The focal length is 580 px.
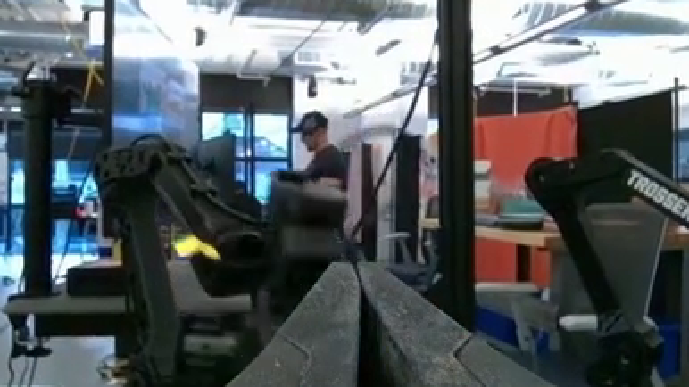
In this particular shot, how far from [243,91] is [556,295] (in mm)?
3720

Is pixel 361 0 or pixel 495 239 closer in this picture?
pixel 495 239

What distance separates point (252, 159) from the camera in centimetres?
519.2

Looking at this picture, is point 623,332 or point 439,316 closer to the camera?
point 439,316

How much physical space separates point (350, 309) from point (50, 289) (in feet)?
3.553

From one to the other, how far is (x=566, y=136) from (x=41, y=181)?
347.7 cm

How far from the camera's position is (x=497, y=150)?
150.60 inches

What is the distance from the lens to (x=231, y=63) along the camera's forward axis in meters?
5.325

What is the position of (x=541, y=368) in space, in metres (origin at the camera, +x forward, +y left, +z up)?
(2.070, -0.689, -0.615)

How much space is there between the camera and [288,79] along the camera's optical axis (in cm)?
547.5

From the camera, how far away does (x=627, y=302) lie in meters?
0.800

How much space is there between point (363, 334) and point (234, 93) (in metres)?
5.408

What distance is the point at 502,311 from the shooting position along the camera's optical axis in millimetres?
2651

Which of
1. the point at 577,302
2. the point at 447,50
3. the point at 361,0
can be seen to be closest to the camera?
the point at 447,50

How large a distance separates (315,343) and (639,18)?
589.3cm

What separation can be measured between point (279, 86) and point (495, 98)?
2.038 meters

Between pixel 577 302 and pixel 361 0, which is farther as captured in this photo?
pixel 361 0

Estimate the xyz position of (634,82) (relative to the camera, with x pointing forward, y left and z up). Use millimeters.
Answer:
(5654, -2737, 1049)

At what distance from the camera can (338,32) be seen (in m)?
5.476

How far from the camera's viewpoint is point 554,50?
17.995 feet

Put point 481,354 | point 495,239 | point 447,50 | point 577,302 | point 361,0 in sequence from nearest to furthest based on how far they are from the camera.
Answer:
point 481,354 < point 447,50 < point 577,302 < point 495,239 < point 361,0

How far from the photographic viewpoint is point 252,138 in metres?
5.147

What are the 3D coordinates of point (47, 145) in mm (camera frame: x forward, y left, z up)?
(1028, 549, 89)
